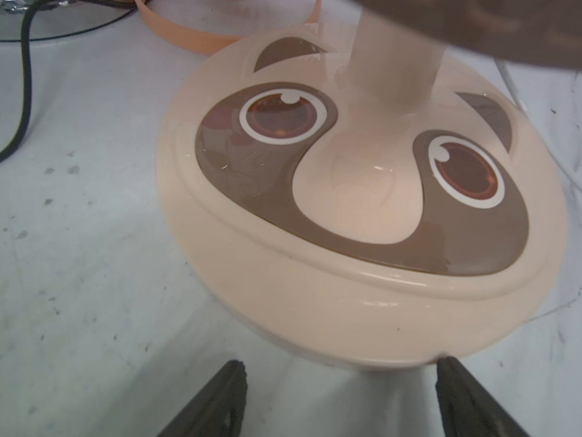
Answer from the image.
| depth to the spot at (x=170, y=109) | 13.2 centimeters |
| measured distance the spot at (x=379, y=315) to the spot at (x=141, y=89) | 17.2 centimeters |
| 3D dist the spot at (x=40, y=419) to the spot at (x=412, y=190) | 15.0 centimeters |
